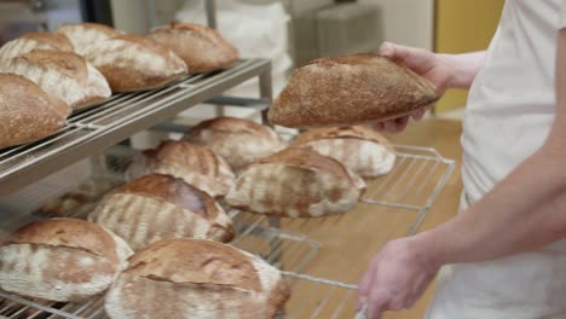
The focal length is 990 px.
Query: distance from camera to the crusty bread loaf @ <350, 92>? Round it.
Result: Approx. 57 inches.
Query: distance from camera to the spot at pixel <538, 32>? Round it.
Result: Approx. 46 inches.
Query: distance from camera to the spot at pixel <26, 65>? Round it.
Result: Approx. 61 inches.
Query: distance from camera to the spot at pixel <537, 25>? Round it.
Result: Approx. 46 inches.
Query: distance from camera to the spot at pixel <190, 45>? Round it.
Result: Approx. 69 inches.
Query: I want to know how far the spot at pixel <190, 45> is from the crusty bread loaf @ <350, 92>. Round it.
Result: Approx. 17 inches.
